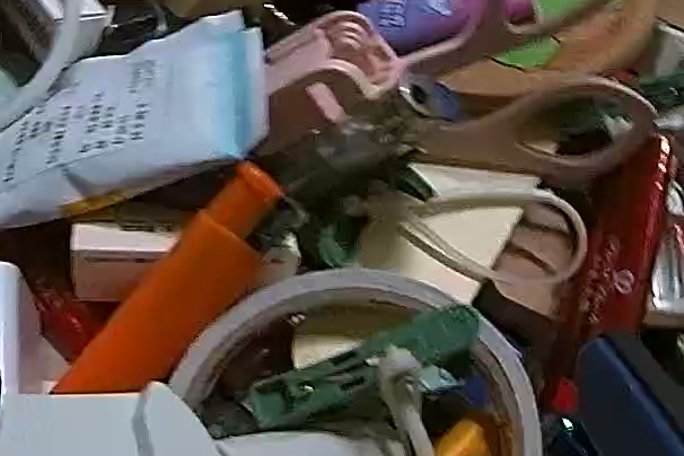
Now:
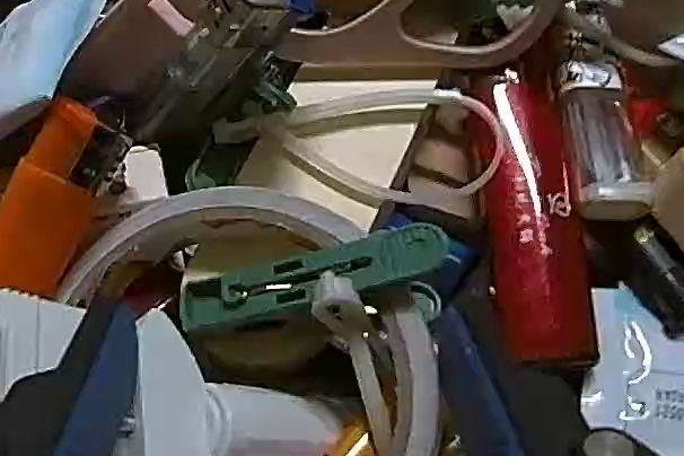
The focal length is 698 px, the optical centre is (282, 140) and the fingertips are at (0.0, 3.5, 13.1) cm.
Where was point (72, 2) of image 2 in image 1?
[220, 55]
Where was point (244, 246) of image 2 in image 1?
[364, 316]
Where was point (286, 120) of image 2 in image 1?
[412, 203]
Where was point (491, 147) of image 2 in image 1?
[574, 243]
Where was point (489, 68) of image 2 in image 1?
[579, 177]
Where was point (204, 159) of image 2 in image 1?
[337, 228]
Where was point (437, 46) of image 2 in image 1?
[541, 154]
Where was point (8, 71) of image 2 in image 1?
[180, 121]
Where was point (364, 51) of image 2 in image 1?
[476, 146]
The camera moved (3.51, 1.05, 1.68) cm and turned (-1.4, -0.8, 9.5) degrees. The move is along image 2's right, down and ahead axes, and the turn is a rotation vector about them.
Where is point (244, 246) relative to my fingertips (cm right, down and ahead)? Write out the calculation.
In image 1: (364, 316)
Lens distortion: small
With the camera's turn undone = (364, 316) rotated by (1.4, 0.8, -9.5) degrees = (400, 282)
Parallax in x = 400 - 244 = 156 px
Pixels from centre = 400 - 282 = 118 px
Depth = (focal length × move right - pixels from centre × move ahead) / parallax = (698 × 3.51 - 118 × 1.68) / 156 = (2449.98 - 198.24) / 156 = 2251.74 / 156 = 14.4 cm
Right of the camera = (x - centre x) × depth / focal length = (244 - 282) × 14.4 / 698 = -0.8 cm
Down from the camera = (y - centre y) × depth / focal length = (246 - 140) × 14.4 / 698 = 2.2 cm
Offset = (right, down, depth) - fingertips = (-0.8, 2.2, 14.4) - (0.0, 3.5, 13.1) = (-0.8, -1.3, 1.3) cm
Would closing now pinch that exact spot? no
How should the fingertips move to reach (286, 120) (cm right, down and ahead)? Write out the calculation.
In image 1: (412, 203)
Lens distortion: small
With the camera's turn undone = (412, 203) rotated by (1.4, 0.8, -9.5) degrees = (429, 163)
Parallax in x = 429 - 286 = 143 px
Pixels from centre = 429 - 282 = 147 px
Depth = (focal length × move right - pixels from centre × move ahead) / parallax = (698 × 3.51 - 147 × 1.68) / 143 = (2449.98 - 246.96) / 143 = 2203.02 / 143 = 15.4 cm
Right of the camera = (x - centre x) × depth / focal length = (286 - 282) × 15.4 / 698 = 0.1 cm
Down from the camera = (y - centre y) × depth / focal length = (120 - 140) × 15.4 / 698 = -0.4 cm
Offset = (right, down, depth) - fingertips = (0.1, -0.4, 15.4) - (0.0, 3.5, 13.1) = (0.1, -3.9, 2.3) cm
Would closing now pinch that exact spot? no
